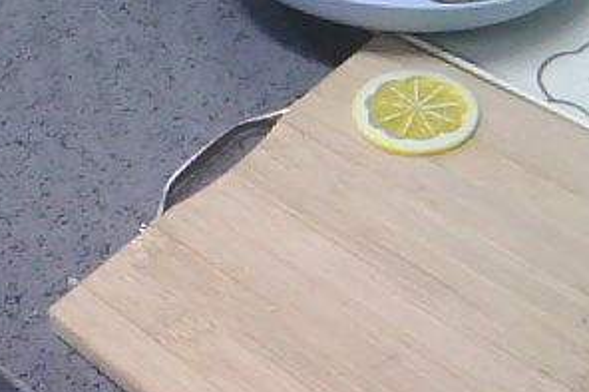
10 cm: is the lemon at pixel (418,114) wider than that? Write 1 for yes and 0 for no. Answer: 0
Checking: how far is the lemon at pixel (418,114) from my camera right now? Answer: Estimated at 47 cm.
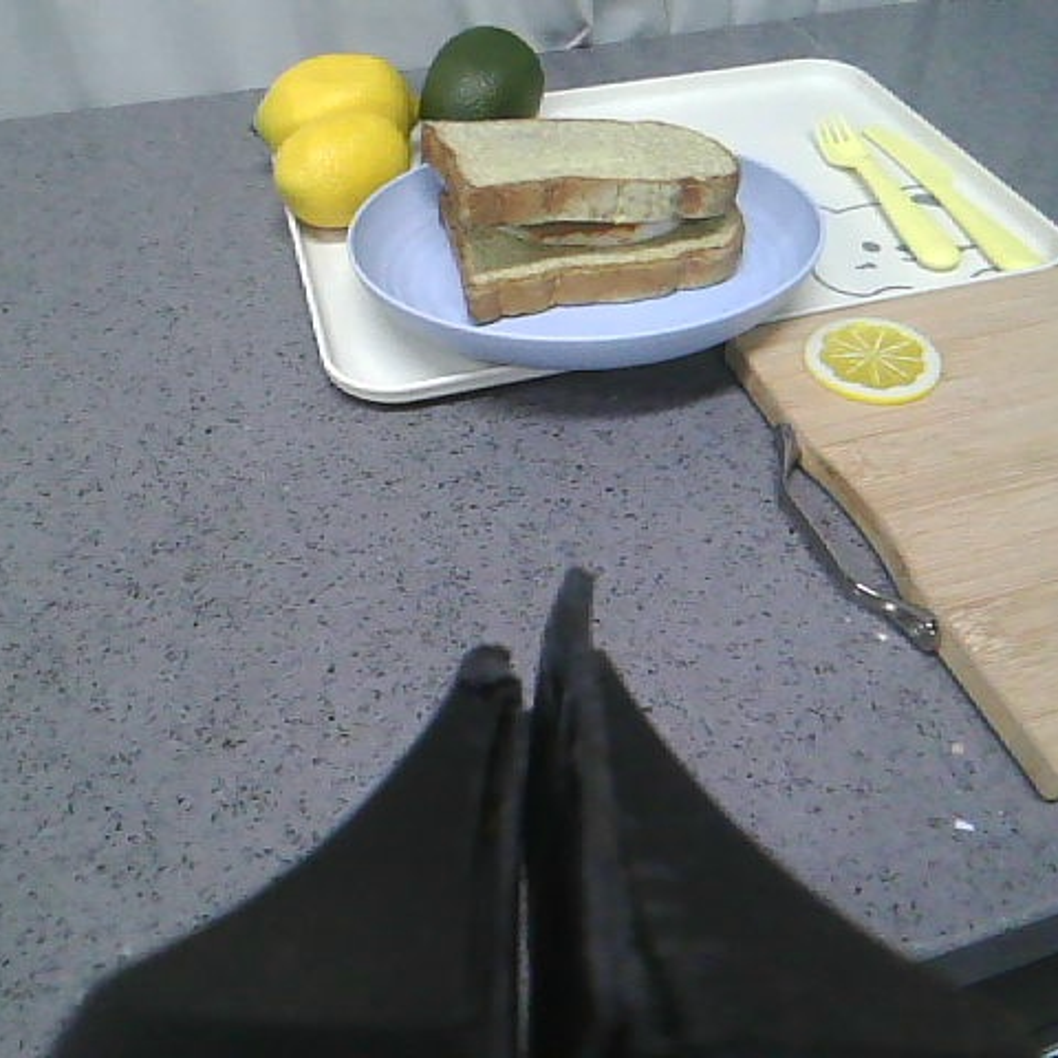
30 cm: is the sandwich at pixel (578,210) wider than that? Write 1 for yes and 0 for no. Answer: 0
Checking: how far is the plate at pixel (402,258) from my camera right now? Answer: Estimated at 54 cm.
